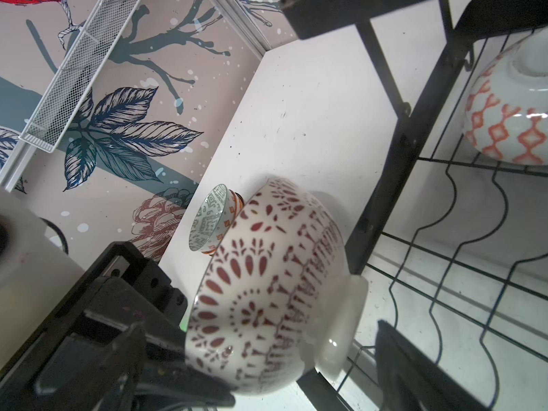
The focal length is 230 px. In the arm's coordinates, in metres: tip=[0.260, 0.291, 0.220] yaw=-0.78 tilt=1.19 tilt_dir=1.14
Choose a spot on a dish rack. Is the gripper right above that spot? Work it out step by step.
Dish rack: pixel (509, 338)
Going straight down, the gripper lands at: (261, 334)
Error right in the image ≈ 0.083 m
Error up in the image ≈ 0.009 m
Image right, in the arm's axes = (cos(yaw), sin(yaw)) = (cos(-0.78), sin(-0.78)) = (0.711, -0.703)
Image up, in the arm's axes = (-sin(yaw), cos(yaw)) = (0.703, 0.711)
Move = error right × image right + error up × image up = 0.083 × (0.711, -0.703) + 0.009 × (0.703, 0.711) = (0.065, -0.052) m
Goal = tip + move = (0.260, 0.291) + (0.065, -0.052) = (0.325, 0.239) m
Distance to move = √(0.065² + (-0.052)²) = 0.083 m
Lined up (within 0.02 m)? 0.083 ≥ 0.02, so no
